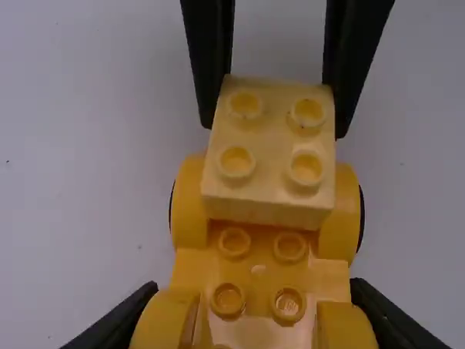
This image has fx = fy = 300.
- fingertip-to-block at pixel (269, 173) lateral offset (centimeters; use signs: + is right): +0.4
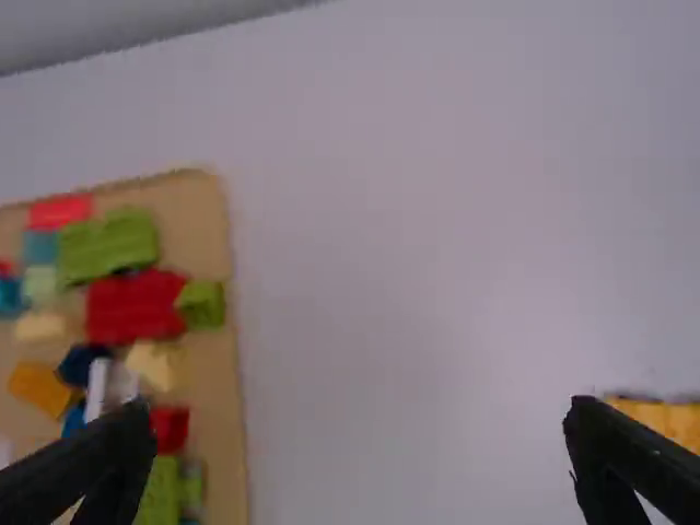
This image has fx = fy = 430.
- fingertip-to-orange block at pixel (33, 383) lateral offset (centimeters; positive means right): -29.3
